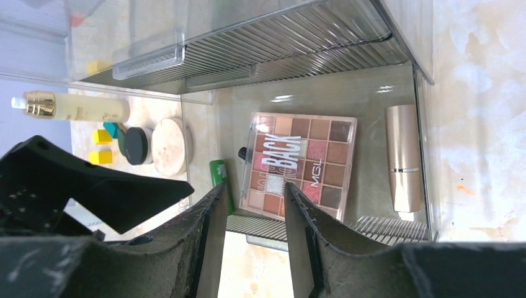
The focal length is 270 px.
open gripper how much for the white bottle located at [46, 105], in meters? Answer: My estimate is 0.040 meters.
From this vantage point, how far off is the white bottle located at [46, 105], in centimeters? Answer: The camera is 39.5 centimeters from the white bottle located at [46, 105].
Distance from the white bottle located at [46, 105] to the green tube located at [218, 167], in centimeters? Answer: Roughly 29.1 centimeters in a straight line.
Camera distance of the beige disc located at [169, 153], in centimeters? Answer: It's roughly 39.5 centimeters from the lens.
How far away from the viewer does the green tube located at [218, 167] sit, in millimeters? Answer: Looks like 322 millimeters.
